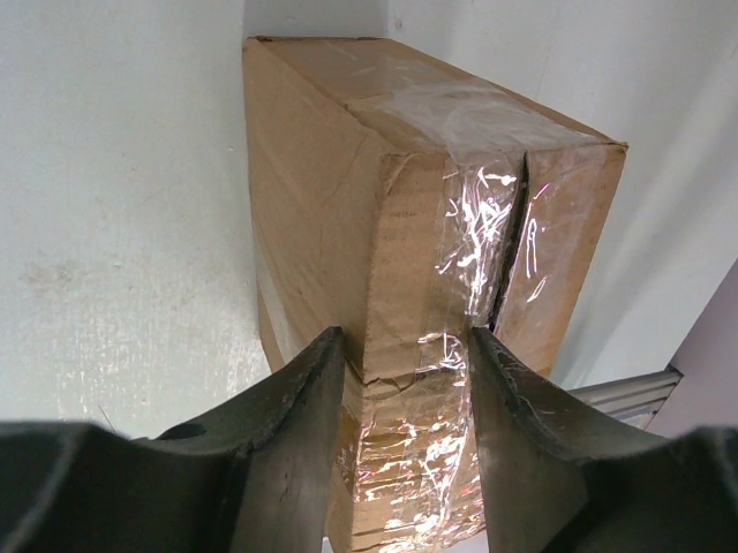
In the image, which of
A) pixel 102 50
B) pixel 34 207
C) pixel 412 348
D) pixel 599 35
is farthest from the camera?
pixel 599 35

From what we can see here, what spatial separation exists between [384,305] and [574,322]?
1.405 ft

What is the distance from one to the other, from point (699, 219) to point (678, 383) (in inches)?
12.87

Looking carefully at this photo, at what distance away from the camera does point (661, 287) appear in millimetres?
541

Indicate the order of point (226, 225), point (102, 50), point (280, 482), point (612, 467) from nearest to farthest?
point (612, 467)
point (280, 482)
point (102, 50)
point (226, 225)

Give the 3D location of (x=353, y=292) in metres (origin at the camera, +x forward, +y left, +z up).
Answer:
(0.135, 0.004, -0.004)

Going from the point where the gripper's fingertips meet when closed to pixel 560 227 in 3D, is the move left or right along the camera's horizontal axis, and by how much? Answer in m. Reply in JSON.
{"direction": "right", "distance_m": 0.043}

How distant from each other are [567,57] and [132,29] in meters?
0.26

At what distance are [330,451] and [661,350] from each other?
65.7 cm

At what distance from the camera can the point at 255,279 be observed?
0.31 metres

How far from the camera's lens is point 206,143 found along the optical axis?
255mm

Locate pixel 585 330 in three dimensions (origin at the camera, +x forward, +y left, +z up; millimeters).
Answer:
(516, -234, -58)

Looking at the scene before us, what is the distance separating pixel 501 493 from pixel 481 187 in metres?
0.07

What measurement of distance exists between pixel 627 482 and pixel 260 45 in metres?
0.22

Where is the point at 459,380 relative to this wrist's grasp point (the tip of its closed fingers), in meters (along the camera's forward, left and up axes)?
(0.002, -0.017, -0.014)

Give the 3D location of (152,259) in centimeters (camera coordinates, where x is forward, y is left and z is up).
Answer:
(27.6, 11.5, 0.9)

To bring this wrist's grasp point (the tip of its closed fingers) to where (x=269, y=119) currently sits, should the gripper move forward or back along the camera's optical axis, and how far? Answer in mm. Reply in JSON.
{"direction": "forward", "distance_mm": 59}

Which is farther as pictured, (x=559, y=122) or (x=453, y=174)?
(x=559, y=122)

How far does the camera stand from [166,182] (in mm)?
257

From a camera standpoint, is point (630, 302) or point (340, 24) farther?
point (630, 302)

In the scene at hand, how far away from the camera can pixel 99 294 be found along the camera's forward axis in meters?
0.28

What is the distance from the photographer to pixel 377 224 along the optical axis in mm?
116

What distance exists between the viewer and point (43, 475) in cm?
3.5

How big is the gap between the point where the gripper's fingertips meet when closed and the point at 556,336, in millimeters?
54

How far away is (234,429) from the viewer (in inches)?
3.08

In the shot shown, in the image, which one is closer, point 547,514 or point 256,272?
point 547,514

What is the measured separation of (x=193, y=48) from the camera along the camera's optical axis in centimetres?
23.0
